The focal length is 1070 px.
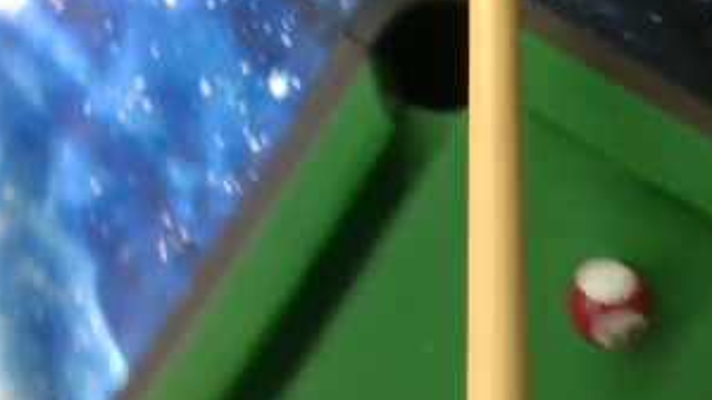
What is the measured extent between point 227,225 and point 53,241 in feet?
0.341

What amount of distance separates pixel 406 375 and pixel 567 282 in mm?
55

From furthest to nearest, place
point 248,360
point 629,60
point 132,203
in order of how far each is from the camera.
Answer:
point 132,203, point 248,360, point 629,60

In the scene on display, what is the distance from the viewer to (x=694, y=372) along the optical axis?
30.6 centimetres

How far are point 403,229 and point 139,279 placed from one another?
0.112 meters

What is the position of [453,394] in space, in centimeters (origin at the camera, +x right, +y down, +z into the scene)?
(2.9, 5.7, 32.0)

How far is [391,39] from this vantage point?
0.310 meters

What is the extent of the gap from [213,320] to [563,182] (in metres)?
0.108

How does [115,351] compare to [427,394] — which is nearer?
[427,394]

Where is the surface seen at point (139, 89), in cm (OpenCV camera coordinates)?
(-7.5, -3.9, 39.1)

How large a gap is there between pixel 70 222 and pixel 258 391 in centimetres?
10.7

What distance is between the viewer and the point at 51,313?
0.395 meters

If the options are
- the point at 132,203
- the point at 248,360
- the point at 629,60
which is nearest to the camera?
the point at 629,60

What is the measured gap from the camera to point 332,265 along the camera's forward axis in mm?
326

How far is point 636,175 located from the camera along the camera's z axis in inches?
12.14

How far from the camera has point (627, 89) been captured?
293 mm

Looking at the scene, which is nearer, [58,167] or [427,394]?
[427,394]

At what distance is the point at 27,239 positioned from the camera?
0.397 m

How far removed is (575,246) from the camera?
0.312 metres

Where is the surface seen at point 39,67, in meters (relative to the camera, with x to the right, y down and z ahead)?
(-0.109, -0.047, 0.398)

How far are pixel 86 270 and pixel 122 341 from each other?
2.8cm

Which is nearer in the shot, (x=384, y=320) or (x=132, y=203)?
(x=384, y=320)

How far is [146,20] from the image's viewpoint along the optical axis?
391 mm
